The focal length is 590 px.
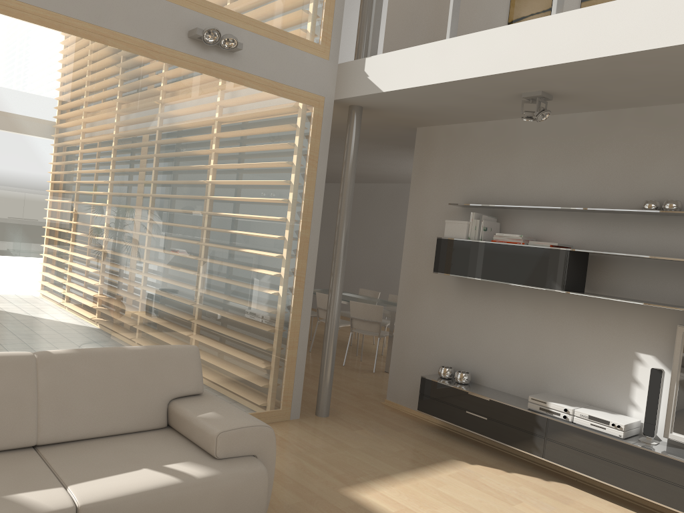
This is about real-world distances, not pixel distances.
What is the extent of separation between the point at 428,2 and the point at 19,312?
448cm

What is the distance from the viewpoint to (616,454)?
3832 mm

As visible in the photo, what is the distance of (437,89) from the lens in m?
4.28

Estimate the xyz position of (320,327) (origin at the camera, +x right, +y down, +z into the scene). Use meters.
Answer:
(-0.37, 1.22, 10.16)

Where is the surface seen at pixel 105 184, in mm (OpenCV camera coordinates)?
(-1510, -459, 3789)

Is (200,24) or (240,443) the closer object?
(240,443)

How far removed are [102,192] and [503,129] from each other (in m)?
3.19

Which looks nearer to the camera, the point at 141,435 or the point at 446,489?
the point at 141,435

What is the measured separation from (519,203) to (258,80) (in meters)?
2.28

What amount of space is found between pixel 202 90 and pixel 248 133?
0.46 meters

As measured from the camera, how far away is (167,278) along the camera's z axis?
4127 millimetres

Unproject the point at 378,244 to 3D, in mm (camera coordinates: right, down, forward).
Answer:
(700, -225, 11382)

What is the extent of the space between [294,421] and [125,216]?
221 cm

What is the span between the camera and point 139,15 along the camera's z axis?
12.5 ft

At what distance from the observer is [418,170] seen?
5664mm

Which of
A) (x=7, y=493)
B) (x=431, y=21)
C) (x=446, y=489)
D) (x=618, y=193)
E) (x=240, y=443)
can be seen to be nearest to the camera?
(x=7, y=493)

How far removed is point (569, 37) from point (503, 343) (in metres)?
2.44

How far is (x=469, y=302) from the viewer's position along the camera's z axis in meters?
5.12

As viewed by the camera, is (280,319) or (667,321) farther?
(280,319)

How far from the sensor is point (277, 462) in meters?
4.02

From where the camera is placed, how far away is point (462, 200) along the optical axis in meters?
5.25

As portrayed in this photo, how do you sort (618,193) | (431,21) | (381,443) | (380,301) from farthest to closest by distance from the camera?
(380,301) → (431,21) → (381,443) → (618,193)

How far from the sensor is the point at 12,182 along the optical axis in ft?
11.3
